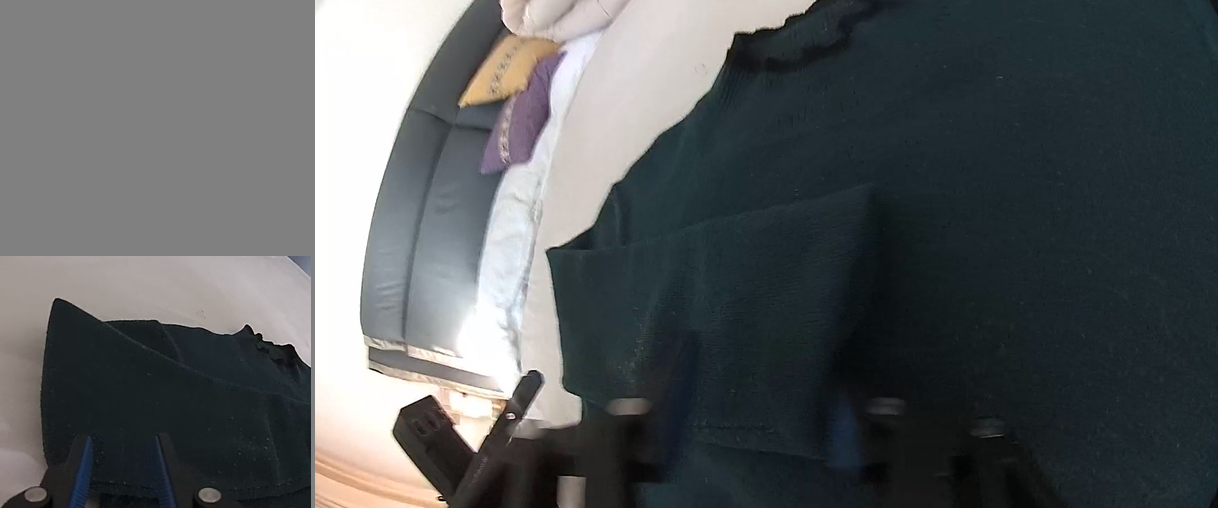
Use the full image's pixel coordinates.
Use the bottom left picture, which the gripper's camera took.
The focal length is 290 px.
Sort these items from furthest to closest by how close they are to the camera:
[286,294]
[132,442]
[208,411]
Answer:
[286,294]
[208,411]
[132,442]

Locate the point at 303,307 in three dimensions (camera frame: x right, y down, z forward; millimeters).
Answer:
(384, -181, 645)

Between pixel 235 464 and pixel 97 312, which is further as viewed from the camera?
pixel 97 312

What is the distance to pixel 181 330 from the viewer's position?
0.955 feet

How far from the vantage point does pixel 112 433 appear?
176mm

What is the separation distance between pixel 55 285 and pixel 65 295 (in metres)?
0.020

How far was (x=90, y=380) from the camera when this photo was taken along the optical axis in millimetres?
193

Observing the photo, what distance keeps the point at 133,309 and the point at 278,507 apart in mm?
237

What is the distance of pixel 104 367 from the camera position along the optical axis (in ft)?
0.671

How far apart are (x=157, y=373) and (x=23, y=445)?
0.116 metres

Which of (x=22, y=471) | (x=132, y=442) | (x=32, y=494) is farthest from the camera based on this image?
(x=132, y=442)

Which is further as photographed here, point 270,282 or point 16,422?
point 270,282

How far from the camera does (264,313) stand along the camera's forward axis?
0.475m

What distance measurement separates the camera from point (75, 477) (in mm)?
86

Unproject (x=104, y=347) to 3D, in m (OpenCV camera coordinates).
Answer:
(-0.039, -0.026, 0.214)

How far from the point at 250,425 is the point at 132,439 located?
0.108 m

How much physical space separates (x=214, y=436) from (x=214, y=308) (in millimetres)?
230

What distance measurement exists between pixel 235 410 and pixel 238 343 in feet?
0.379

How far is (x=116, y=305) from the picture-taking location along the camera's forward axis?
28.7cm

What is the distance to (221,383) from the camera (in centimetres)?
25.0

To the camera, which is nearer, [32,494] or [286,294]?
[32,494]

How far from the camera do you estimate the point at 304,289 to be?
81.5cm

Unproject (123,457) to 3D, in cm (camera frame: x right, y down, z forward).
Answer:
(-1.9, 4.6, 17.0)
